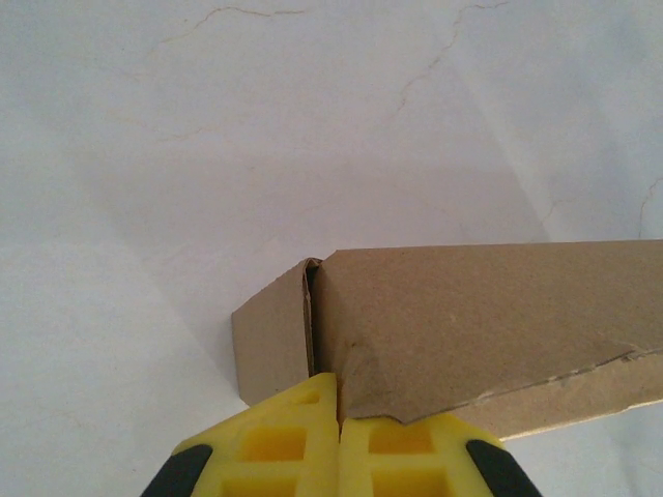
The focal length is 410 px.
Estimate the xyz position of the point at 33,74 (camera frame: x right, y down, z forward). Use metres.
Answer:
(-0.180, -0.105, 0.243)

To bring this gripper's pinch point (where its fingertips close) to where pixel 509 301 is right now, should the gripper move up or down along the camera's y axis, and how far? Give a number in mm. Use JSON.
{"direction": "up", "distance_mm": 21}

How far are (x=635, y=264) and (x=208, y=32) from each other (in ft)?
0.958

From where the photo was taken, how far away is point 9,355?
0.204 meters

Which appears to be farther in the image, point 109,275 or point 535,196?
point 535,196

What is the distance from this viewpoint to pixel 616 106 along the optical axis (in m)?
0.424

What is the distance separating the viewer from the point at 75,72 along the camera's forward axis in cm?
25.1

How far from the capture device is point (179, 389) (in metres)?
0.225

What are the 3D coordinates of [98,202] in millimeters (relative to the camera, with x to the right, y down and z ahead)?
(-136, -27, 236)

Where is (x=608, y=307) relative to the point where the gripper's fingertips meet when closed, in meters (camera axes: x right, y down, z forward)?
(0.079, -0.018, 0.023)

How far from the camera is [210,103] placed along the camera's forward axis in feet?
0.903

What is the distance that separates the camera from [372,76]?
327mm

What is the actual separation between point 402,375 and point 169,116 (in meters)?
0.246

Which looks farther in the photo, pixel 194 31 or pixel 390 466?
pixel 194 31

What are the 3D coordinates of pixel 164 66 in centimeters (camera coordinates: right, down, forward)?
(-11.3, -12.2, 27.1)

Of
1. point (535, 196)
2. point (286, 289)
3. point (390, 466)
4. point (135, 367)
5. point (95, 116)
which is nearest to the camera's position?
point (390, 466)

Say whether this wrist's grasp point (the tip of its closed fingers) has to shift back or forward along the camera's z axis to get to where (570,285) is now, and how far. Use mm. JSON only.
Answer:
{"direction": "forward", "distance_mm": 28}

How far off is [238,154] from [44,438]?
0.191 meters

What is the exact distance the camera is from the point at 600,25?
453 mm

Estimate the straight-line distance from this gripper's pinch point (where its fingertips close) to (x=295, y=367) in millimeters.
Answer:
32

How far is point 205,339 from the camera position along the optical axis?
0.236 m

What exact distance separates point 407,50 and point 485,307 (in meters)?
0.308

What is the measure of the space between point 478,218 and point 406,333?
0.260 m

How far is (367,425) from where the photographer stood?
0.071 metres

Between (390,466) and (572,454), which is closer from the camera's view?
(390,466)

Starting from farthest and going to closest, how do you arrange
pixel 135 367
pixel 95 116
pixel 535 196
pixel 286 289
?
pixel 535 196 > pixel 95 116 > pixel 135 367 > pixel 286 289

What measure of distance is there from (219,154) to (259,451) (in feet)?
0.749
